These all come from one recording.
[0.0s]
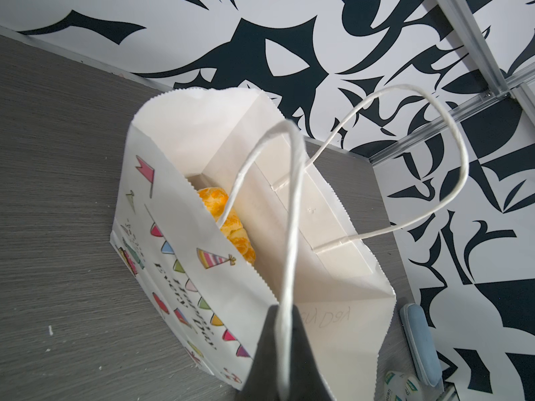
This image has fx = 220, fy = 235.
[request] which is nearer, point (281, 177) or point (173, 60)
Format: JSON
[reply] {"estimate": "point (281, 177)"}
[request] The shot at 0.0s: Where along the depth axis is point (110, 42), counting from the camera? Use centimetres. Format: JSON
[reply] {"estimate_cm": 39.6}
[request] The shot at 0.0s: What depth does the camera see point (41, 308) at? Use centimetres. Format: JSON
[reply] {"estimate_cm": 27.5}
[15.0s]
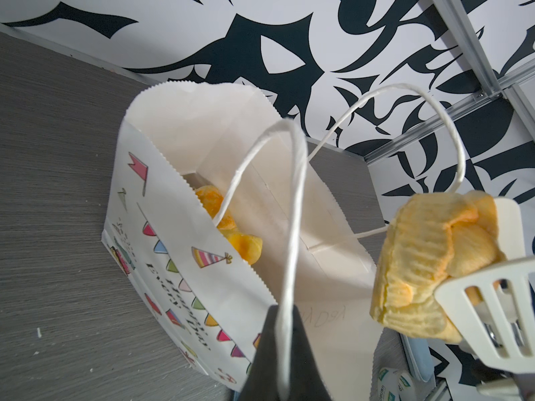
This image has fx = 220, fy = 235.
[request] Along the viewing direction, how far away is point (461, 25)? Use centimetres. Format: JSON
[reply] {"estimate_cm": 41.7}
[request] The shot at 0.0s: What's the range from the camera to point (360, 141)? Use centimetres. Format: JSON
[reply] {"estimate_cm": 77.8}
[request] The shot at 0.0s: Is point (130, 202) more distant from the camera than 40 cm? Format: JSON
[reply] {"estimate": false}
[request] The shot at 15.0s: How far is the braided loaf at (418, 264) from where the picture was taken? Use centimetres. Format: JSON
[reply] {"estimate_cm": 11.3}
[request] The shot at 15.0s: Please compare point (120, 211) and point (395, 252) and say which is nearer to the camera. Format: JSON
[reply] {"estimate": "point (395, 252)"}
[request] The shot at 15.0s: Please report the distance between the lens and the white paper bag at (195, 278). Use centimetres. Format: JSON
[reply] {"estimate_cm": 15.8}
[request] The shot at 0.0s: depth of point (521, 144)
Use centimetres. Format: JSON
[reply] {"estimate_cm": 56.6}
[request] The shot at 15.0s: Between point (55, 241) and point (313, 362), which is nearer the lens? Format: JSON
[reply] {"estimate": "point (313, 362)"}
